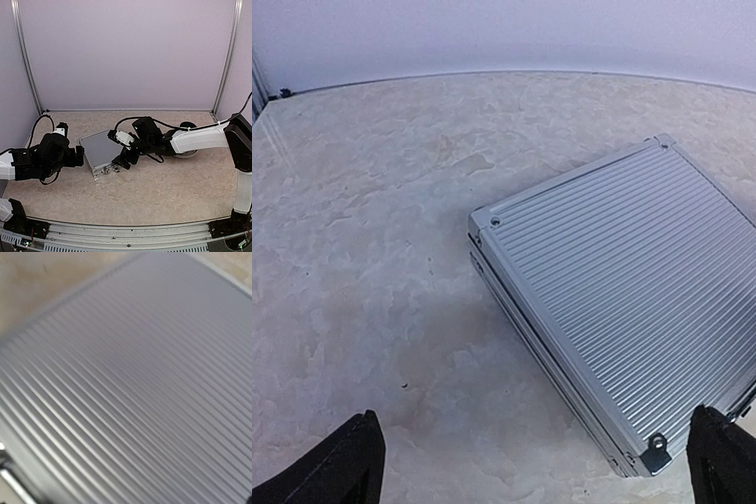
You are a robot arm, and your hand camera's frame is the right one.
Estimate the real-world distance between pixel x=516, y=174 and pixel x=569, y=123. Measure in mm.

110 millimetres

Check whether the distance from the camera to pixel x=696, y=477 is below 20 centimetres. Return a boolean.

True

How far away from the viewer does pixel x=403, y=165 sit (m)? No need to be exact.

0.38 metres

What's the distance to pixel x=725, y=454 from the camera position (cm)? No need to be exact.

7 centimetres

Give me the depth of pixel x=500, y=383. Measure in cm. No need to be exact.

25 centimetres

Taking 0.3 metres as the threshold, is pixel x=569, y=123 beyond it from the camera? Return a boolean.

True

